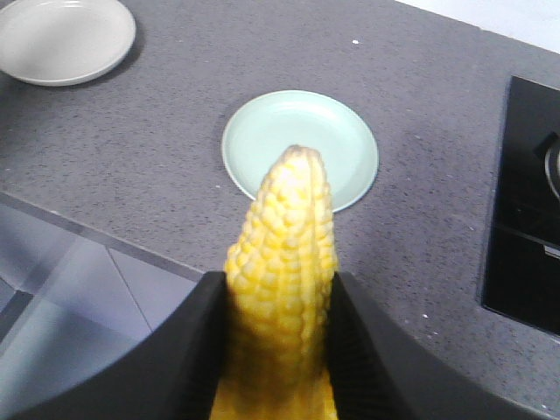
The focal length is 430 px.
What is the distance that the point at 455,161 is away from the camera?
0.57m

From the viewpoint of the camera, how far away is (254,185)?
0.50m

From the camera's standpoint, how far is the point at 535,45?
0.74 meters

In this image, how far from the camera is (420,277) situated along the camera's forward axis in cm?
47.4

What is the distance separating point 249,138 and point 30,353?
0.90m

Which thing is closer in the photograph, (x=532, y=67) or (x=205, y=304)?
(x=205, y=304)

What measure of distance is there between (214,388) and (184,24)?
0.69 m

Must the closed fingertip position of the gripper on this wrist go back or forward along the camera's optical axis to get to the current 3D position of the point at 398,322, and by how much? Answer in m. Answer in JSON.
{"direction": "forward", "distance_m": 0.322}

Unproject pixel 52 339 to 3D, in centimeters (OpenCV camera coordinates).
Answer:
(-56.5, 35.5, 108.9)

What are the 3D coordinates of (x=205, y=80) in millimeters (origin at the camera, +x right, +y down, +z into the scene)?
(-105, -166, 619)

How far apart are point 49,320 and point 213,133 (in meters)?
0.84

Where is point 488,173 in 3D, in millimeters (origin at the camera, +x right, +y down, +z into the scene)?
(275, -31, 570)

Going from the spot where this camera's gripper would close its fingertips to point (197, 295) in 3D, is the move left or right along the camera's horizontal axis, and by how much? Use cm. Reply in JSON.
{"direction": "left", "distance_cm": 1.9}

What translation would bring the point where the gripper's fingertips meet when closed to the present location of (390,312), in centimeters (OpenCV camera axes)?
(11.5, 9.0, 32.7)

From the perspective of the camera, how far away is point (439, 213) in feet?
1.72

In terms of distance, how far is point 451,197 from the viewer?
538mm

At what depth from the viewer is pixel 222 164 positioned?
54.0 cm

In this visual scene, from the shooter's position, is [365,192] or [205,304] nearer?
[205,304]

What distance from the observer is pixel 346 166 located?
53.5cm

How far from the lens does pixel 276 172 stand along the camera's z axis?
0.11m

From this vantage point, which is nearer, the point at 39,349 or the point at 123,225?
the point at 123,225

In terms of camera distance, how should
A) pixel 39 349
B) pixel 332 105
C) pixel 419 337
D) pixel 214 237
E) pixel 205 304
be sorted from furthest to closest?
pixel 39 349, pixel 332 105, pixel 214 237, pixel 419 337, pixel 205 304

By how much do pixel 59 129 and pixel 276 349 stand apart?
538mm

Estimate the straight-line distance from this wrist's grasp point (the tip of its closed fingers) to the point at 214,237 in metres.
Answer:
0.37

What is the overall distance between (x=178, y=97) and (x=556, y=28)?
62.1cm

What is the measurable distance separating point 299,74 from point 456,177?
0.869ft

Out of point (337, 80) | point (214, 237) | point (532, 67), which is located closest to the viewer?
point (214, 237)
